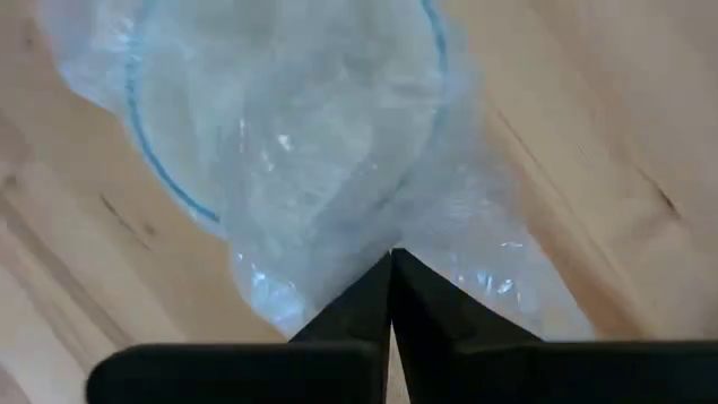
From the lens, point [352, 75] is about 18.6 cm away.
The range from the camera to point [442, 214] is 19.2 cm.
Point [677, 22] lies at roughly 20.6 cm from the camera.
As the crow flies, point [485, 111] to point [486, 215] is 5.8 cm.
